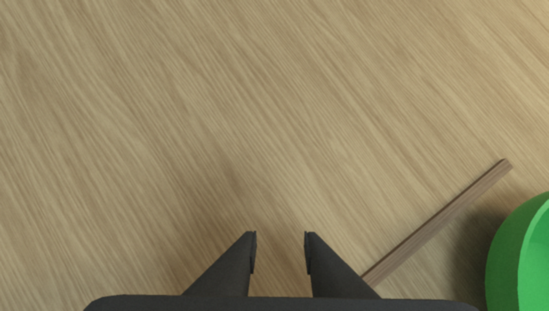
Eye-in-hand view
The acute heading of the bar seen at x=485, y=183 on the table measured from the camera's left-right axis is 32°.
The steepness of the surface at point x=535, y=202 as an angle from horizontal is 82°.
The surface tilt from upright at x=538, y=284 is 90°.
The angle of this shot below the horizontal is 73°.
